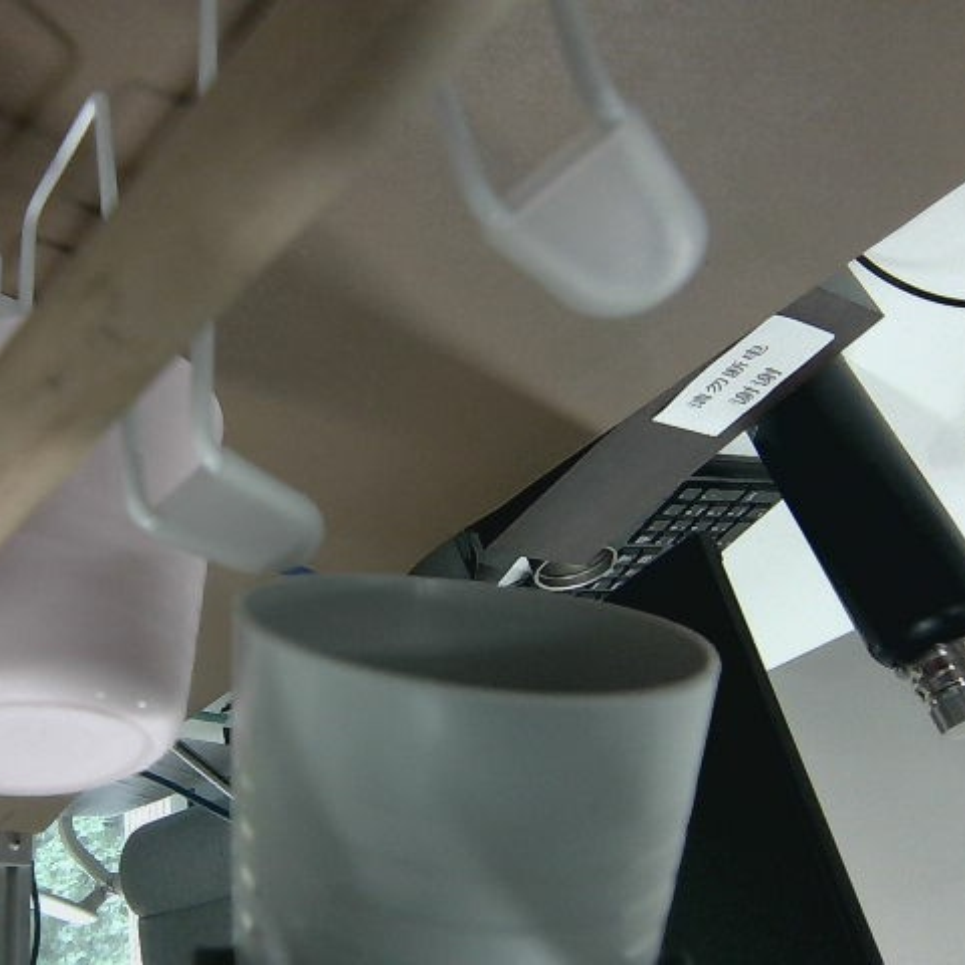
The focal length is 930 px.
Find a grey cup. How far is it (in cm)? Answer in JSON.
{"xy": [473, 783], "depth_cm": 11.5}
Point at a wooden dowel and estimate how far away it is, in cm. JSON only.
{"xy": [111, 403], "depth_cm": 9.2}
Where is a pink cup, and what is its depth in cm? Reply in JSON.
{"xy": [41, 644], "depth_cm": 16.2}
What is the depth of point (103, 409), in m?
0.09
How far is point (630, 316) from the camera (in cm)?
35.6
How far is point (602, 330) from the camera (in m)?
0.36
